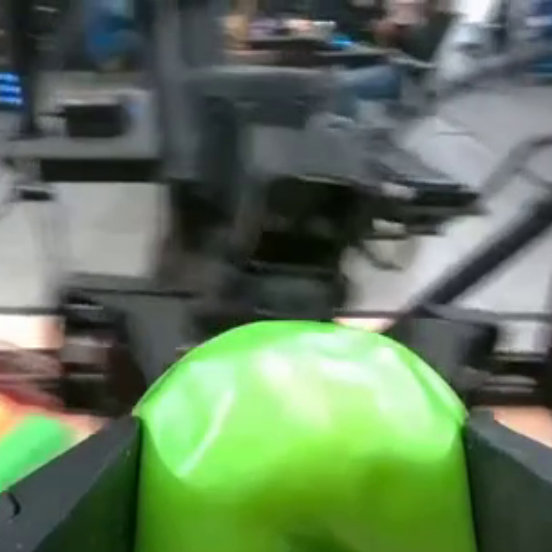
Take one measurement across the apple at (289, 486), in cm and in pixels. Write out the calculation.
Actual size ≈ 5.2 cm
Edges: (140, 486), (466, 486)
Size in the image = 466 − 140 = 326 px
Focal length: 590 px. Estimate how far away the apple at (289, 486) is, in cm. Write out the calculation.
Distance from the camera = focal length × actual size / size in the image = 590 × 5.2 / 326 = 9.4 cm
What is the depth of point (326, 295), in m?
0.239
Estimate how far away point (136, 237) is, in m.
2.978
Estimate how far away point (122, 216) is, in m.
3.245
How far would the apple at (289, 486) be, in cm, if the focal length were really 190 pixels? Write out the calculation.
Distance from the camera = focal length × actual size / size in the image = 190 × 5.2 / 326 = 3.0 cm
